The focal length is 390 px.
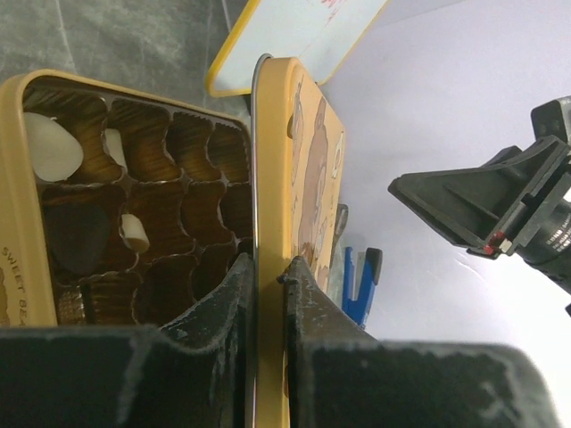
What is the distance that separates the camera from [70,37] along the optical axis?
0.772 feet

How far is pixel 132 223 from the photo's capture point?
0.209 m

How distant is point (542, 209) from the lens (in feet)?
0.921

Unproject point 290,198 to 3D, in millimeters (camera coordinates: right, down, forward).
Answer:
(2, -5, 129)

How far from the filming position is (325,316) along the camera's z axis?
86 millimetres

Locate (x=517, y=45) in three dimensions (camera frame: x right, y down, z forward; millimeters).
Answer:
(381, -278, 622)

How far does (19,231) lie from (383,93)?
0.679m

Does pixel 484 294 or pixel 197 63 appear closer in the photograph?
pixel 197 63

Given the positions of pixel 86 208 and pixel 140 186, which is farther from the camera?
pixel 140 186

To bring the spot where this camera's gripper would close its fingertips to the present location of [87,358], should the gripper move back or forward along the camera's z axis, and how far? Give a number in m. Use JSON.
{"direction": "back", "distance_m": 0.116}

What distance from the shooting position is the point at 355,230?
0.743 meters

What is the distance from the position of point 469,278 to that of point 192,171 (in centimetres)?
56.1

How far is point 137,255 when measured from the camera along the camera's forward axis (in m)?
0.191

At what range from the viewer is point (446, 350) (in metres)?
0.033

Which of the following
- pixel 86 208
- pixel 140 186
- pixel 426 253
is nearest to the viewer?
pixel 86 208

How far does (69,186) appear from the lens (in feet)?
0.567

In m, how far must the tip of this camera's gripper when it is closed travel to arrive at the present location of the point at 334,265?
0.482

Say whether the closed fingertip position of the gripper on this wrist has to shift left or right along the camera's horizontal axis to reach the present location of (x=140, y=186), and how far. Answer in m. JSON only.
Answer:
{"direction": "left", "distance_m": 0.074}

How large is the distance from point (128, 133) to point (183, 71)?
0.123 meters

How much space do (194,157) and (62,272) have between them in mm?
122

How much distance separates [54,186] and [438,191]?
25.9cm

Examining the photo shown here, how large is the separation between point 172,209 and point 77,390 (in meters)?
0.204

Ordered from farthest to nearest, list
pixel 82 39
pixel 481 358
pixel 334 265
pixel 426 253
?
pixel 426 253
pixel 334 265
pixel 82 39
pixel 481 358

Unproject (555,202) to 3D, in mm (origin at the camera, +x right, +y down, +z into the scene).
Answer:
(202, -8, 281)

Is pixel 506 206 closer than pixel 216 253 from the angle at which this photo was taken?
No

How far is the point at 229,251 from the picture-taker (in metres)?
0.266

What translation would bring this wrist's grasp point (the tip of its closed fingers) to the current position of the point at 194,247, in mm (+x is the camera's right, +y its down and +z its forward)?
(-51, 2, 83)
